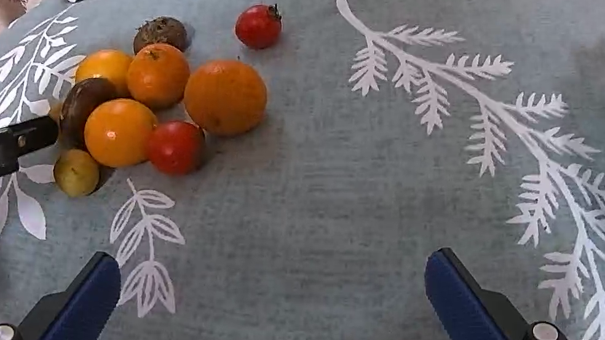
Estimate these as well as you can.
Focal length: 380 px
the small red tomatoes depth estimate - 23 centimeters
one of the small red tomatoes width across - 3 centimeters
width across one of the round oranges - 4 centimeters
